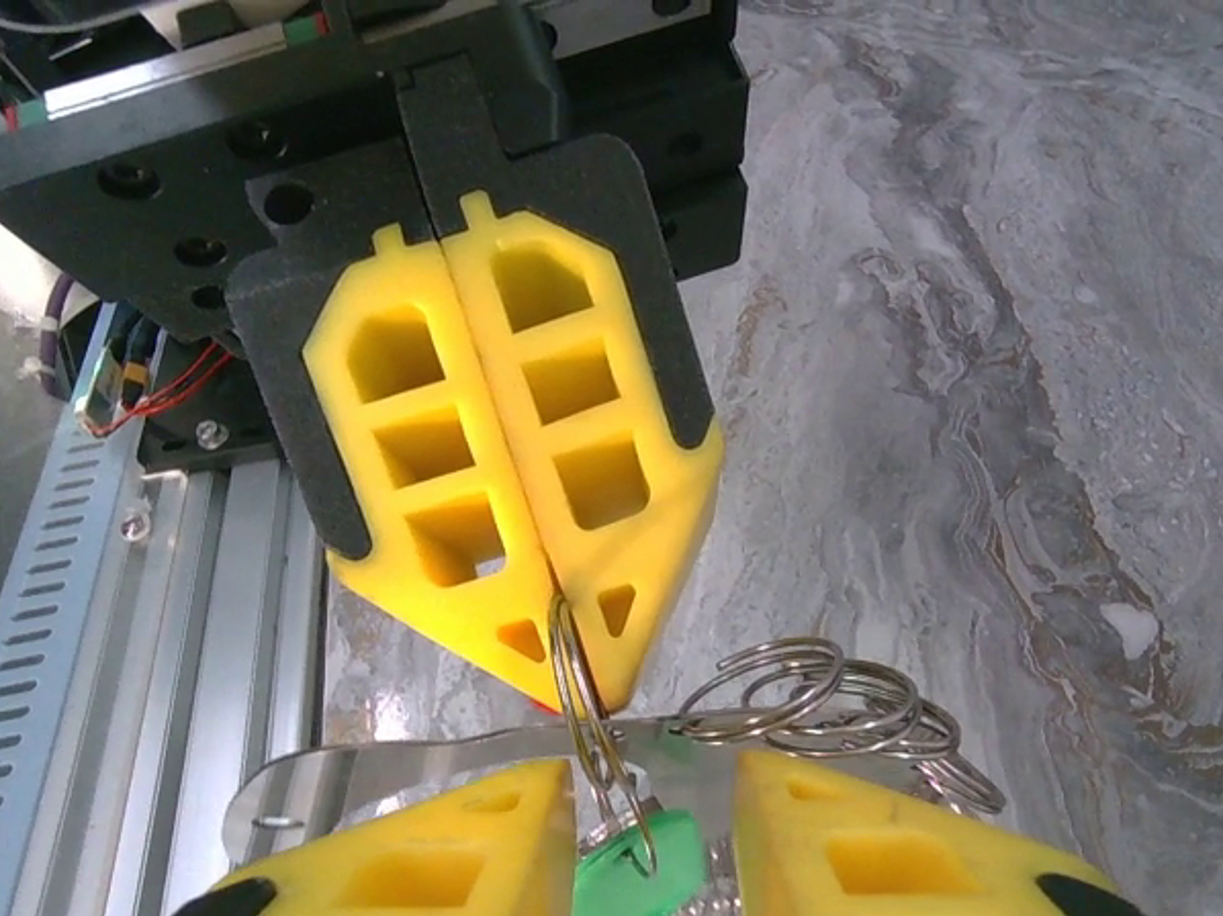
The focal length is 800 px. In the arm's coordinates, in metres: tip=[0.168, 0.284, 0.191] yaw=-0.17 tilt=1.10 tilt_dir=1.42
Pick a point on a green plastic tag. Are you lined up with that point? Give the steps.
Green plastic tag: at (624, 884)
Spot straight below the gripper: (663, 848)
Error right in the image ≈ -0.005 m
Error up in the image ≈ -0.004 m
Image right, in the arm's axes = (cos(yaw), sin(yaw)) = (cos(-0.17), sin(-0.17)) = (0.986, -0.169)
Image up, in the arm's axes = (-sin(yaw), cos(yaw)) = (0.169, 0.986)
Move = error right × image right + error up × image up = -0.005 × (0.986, -0.169) + (-0.004) × (0.169, 0.986) = (-0.006, -0.003) m
Target = tip + move = (0.168, 0.284) + (-0.006, -0.003) = (0.162, 0.281) m
Length of the move = √((-0.006)² + (-0.003)²) = 0.007 m
Lined up (within 0.02 m)? 0.007 < 0.02, so yes
